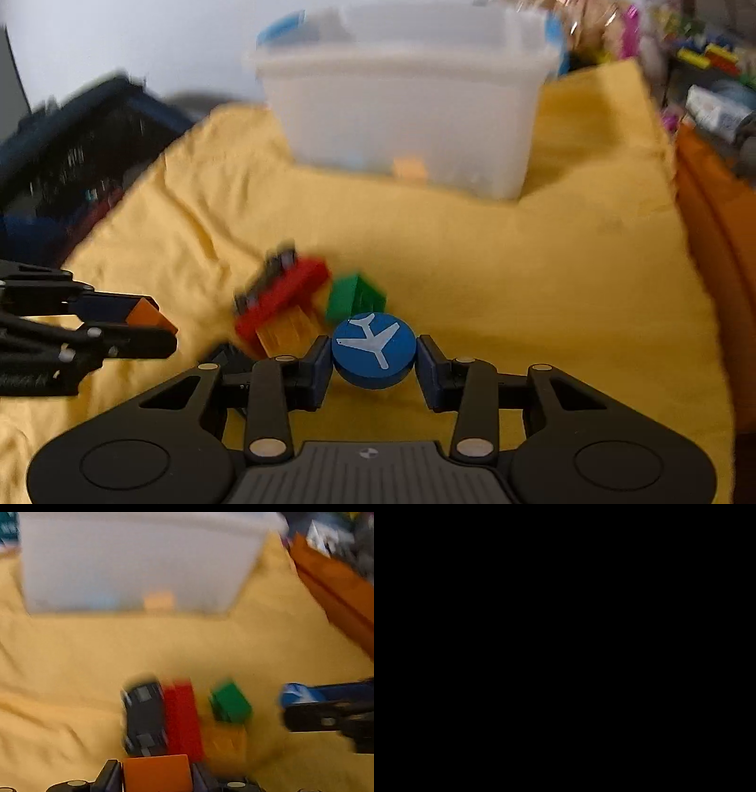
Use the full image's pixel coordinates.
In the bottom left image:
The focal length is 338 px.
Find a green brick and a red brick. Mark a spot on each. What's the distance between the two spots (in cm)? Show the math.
Green brick: pixel (230, 700), depth ≈ 25.4 cm
Red brick: pixel (183, 721), depth ≈ 23.5 cm
Gap across the image ≈ 4.1 cm
Depth gap = 25.4 − 23.5 = 1.9 cm
Total distance = √(gap across the image² + depth gap²) = √(4.1² + 1.9²) = 4.5 cm
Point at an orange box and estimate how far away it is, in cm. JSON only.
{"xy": [367, 609], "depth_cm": 39.7}
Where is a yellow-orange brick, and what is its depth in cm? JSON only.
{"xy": [223, 743], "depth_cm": 22.9}
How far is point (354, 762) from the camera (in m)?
0.262
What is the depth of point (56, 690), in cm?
26.7
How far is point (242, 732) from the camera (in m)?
0.240
